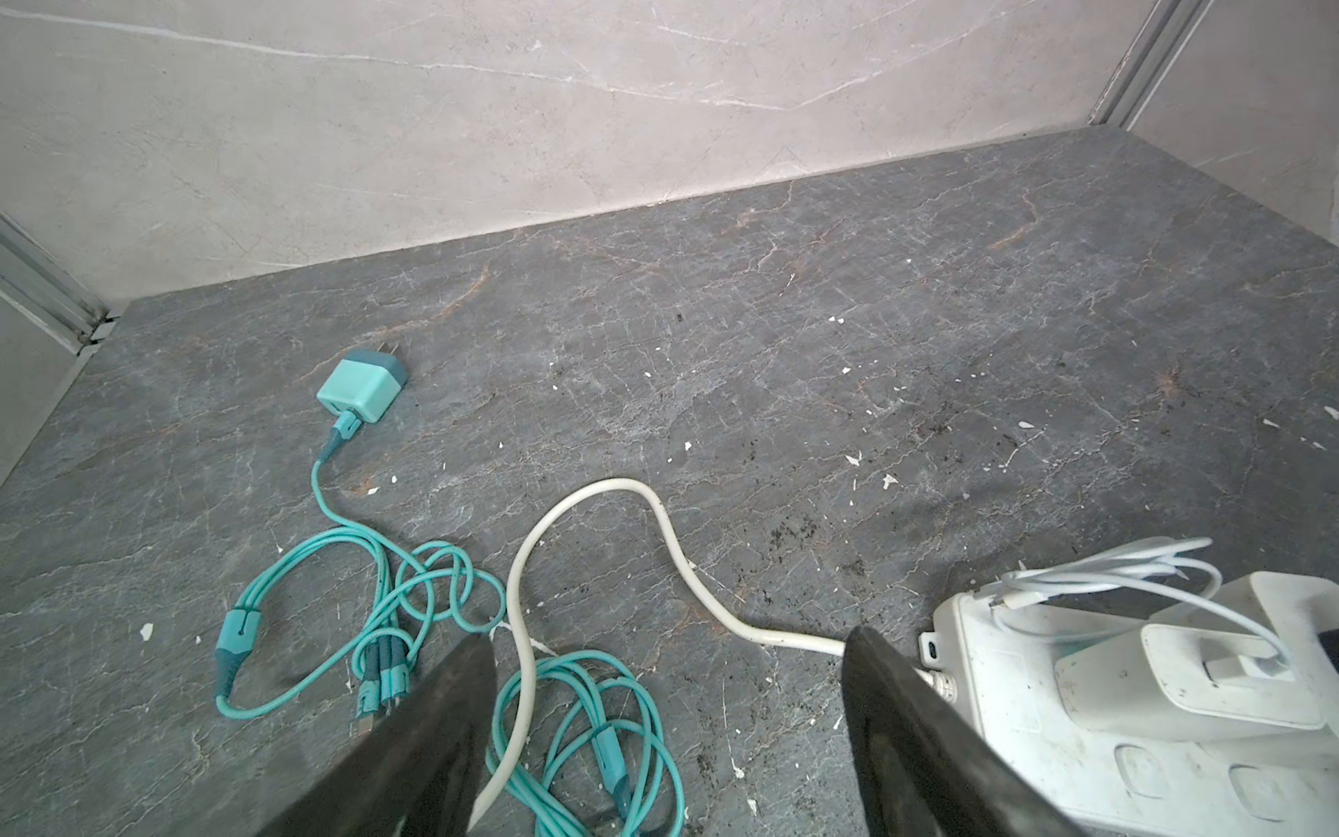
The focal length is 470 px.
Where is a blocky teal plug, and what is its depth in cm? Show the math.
Location: (360, 390)
Opposite edges: (338, 364), (391, 402)
Apparent span = sqrt((391 - 338)^2 + (402 - 364)^2) = 65 px
True span ≈ 4.6 cm
Depth = focal length * true span / apparent span = 470 * 4.6 / 65 = 33.3 cm
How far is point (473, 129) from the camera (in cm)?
45.1
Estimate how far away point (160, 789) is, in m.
0.228
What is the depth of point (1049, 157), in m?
0.545
